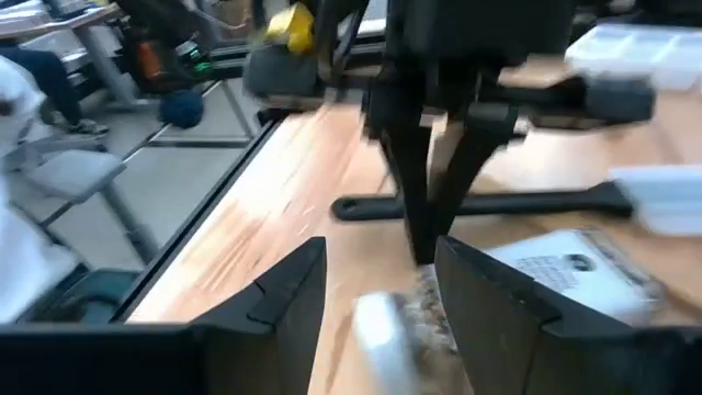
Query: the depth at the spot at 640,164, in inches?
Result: The spot at 640,164 sits about 8.8 in away.
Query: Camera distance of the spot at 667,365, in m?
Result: It's 0.038 m away.
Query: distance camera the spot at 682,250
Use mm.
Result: Its depth is about 170 mm.
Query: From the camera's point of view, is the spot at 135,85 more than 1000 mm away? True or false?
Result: true
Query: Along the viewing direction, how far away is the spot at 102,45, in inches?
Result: Looks like 88.5 in.
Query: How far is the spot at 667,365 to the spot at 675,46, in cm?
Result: My estimate is 36.1 cm.
